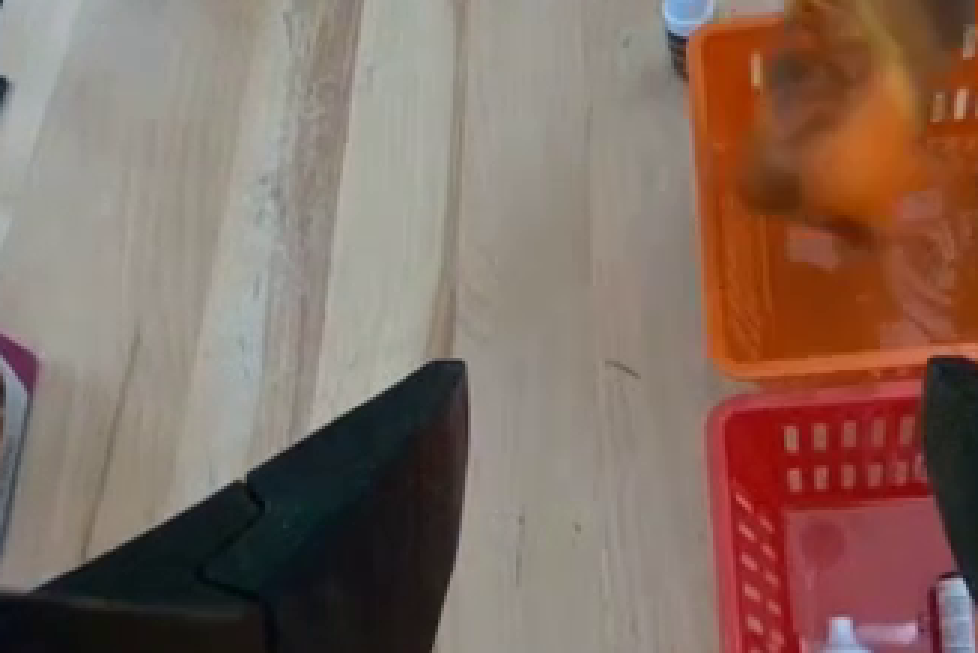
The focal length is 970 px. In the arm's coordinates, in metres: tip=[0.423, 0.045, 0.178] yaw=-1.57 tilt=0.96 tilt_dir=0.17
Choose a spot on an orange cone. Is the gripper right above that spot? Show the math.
Orange cone: pixel (848, 79)
Spot straight below the gripper: (785, 647)
Error right in the picture ≈ 0.030 m
Error up in the picture ≈ 0.106 m
Picture right, in the arm's axes = (cos(yaw), sin(yaw)) = (cos(-1.57), sin(-1.57)) = (0.001, -1.000)
Picture up, in the arm's axes = (-sin(yaw), cos(yaw)) = (1.000, 0.001)
Move = error right · picture right + error up · picture up = 0.030 · (0.001, -1.000) + 0.106 · (1.000, 0.001) = (0.106, -0.030) m
New position = tip + move = (0.423, 0.045) + (0.106, -0.030) = (0.529, 0.015) m
Length of the move = √(0.106² + (-0.030)²) = 0.110 m
Lined up (within 0.02 m)? 0.110 ≥ 0.02, so no
